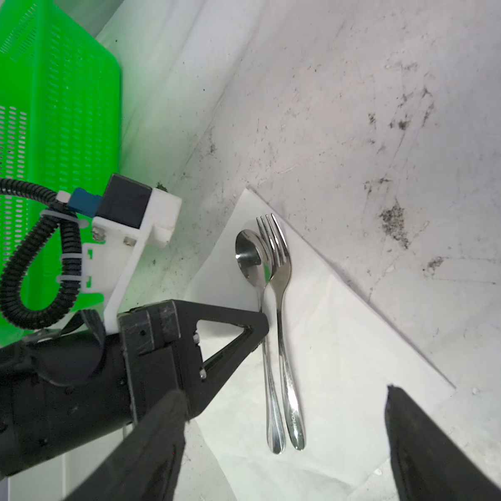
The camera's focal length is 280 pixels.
Q1. What's nearer the fingertips, the thin white paper napkin @ x=351, y=357 or the green basket @ x=42, y=134? Tell me briefly.
A1. The thin white paper napkin is closer.

